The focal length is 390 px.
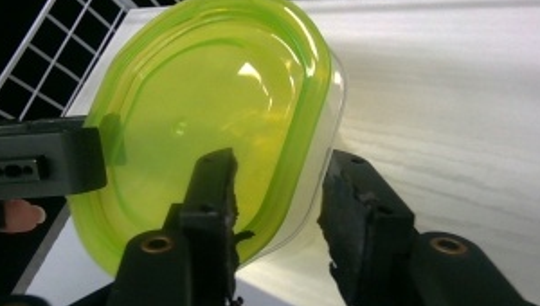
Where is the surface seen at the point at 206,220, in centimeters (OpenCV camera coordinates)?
(-1.3, 1.4, 7.8)

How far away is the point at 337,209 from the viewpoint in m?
0.098

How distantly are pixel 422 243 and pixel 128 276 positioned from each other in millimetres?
54

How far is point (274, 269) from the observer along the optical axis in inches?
14.37

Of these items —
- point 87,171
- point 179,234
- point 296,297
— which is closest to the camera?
point 179,234

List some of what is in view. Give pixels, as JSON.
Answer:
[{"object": "white wire basket", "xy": [38, 49]}]

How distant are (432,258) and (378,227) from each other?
0.42 inches

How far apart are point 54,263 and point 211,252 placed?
21.43 inches

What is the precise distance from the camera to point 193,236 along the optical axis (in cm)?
7.8

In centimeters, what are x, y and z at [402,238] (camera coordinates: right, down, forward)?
(2.6, 1.7, 7.8)

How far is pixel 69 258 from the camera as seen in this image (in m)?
0.511

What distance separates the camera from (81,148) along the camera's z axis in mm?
135

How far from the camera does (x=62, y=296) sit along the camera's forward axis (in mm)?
485

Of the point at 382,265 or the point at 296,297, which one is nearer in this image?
the point at 382,265

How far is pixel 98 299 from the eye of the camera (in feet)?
0.220

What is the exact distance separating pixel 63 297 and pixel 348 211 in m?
0.517

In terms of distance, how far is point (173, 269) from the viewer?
0.066 meters

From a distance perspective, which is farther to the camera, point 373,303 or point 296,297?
point 296,297
